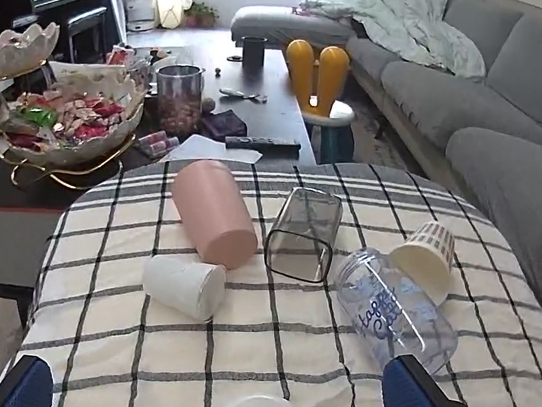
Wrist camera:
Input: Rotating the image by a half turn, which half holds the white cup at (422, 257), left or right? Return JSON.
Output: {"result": "left"}
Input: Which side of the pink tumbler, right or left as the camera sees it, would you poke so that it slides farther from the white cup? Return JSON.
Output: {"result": "right"}
